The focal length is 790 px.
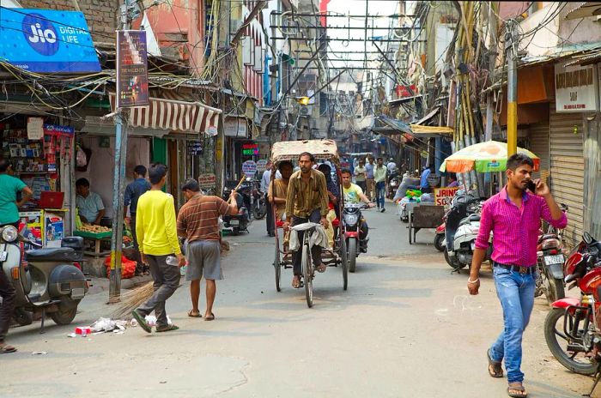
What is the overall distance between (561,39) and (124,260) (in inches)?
328

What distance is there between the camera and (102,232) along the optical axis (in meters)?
13.4

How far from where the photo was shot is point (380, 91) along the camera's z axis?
4894 centimetres

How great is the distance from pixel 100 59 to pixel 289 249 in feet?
20.2

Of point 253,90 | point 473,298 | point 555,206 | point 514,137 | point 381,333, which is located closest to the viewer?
point 555,206

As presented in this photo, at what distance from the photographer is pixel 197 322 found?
9188mm

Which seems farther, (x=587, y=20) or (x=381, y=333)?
(x=587, y=20)

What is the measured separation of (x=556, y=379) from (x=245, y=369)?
259 cm

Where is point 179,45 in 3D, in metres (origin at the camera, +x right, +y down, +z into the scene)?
(-3.06, -3.89, 20.03)

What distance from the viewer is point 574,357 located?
6.94 m

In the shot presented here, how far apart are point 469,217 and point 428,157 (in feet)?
56.1

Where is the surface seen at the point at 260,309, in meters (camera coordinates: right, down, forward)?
(-0.51, 1.40, 9.98)

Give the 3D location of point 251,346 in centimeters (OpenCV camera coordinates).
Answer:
(-47, 144, 771)

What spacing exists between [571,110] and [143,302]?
7.96 meters

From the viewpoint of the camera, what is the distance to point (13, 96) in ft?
37.9

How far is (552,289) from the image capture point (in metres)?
9.02

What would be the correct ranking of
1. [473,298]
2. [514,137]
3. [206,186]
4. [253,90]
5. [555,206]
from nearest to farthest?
[555,206] < [473,298] < [514,137] < [206,186] < [253,90]

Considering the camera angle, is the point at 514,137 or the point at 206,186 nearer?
the point at 514,137

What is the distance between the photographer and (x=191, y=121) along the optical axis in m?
14.3

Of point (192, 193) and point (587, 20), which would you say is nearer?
point (192, 193)

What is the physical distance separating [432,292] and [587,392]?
4.97m

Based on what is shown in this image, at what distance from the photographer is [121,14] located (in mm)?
11109

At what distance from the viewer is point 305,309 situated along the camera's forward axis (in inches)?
389
